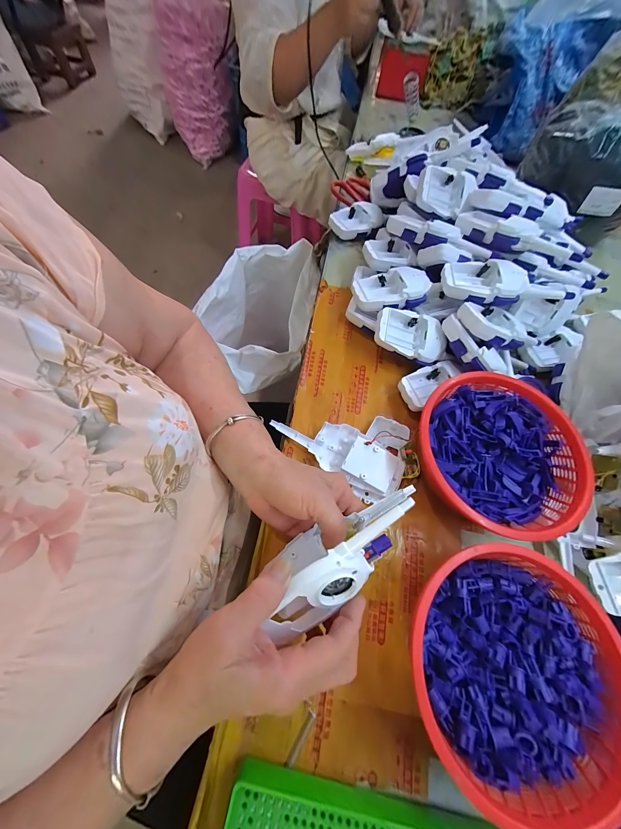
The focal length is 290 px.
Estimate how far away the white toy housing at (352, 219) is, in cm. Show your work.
Opposite edges: (329, 228), (380, 209)
Physical size: about 10.1 cm
Size in pixels = sqrt((380 - 329)^2 + (228 - 209)^2) = 54 px
Distance = focal length * physical size / size in pixels = 290 * 10.1 / 54 = 54.2 cm
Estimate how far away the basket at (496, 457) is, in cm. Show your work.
Opposite edges: (420, 457), (591, 457)
Physical size: about 20.1 cm
Size in pixels = 591 - 420 = 171 px
Distance = focal length * physical size / size in pixels = 290 * 20.1 / 171 = 34.1 cm
